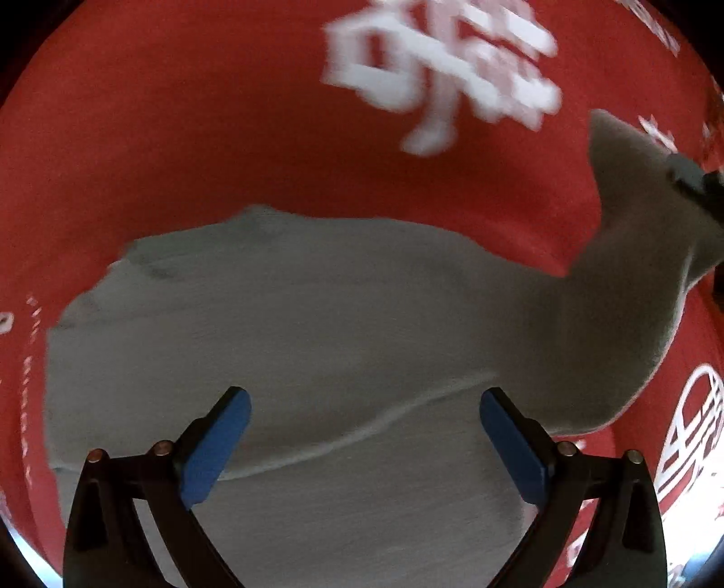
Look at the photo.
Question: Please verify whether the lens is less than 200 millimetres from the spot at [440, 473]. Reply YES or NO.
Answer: YES

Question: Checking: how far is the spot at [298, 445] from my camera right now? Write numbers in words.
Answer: One hundred sixty millimetres

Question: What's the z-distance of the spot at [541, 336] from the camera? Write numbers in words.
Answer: Two hundred thirty-six millimetres

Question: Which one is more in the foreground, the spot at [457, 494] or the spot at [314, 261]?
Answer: The spot at [457, 494]

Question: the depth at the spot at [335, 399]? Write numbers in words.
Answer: One hundred seventy-five millimetres

